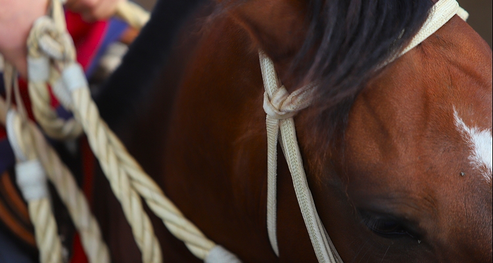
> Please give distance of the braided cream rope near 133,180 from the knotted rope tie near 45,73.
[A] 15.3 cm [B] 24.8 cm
A
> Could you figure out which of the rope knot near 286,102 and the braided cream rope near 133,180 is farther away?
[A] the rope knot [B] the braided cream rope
B
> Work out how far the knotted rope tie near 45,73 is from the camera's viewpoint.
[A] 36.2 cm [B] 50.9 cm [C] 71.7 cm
C
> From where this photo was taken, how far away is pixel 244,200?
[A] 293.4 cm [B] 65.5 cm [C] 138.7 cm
B
